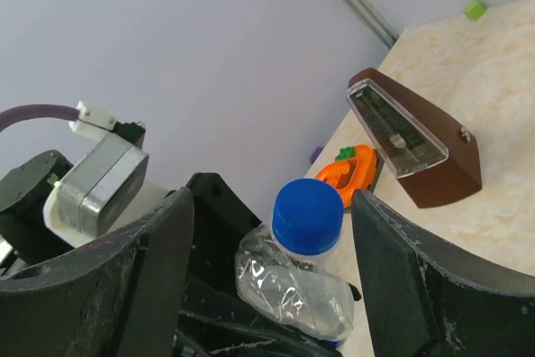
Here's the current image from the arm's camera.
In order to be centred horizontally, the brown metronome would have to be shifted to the left.
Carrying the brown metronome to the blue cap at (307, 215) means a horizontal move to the left in the frame.
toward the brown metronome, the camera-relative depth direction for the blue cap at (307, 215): farther
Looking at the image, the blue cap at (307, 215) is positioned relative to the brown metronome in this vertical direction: down.
